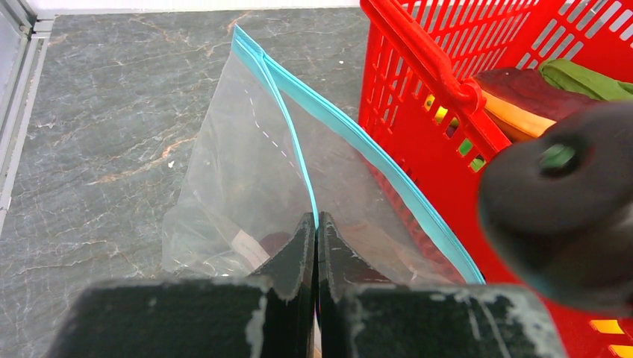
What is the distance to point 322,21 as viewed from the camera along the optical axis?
23.82 inches

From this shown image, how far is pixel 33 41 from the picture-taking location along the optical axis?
1.707 ft

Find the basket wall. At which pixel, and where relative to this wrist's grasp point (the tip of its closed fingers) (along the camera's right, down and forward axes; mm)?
(418, 67), offset (75, -104, 94)

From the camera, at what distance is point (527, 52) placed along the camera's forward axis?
0.453 meters

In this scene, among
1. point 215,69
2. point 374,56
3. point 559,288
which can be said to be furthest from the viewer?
point 215,69

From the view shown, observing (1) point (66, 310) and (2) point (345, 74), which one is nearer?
(1) point (66, 310)

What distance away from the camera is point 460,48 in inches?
15.92

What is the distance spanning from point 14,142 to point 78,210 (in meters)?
0.150

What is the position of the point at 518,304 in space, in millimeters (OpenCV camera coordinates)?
(20, 13, 32)

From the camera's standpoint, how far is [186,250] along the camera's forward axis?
0.375 m

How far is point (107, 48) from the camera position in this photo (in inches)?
20.24

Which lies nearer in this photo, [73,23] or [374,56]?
[374,56]

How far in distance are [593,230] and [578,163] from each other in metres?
0.021

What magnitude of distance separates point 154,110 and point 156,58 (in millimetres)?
108

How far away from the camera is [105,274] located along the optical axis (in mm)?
357

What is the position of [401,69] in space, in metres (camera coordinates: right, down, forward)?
(0.072, -0.100, 0.293)

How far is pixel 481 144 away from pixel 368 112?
184mm

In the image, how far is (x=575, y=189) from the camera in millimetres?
91
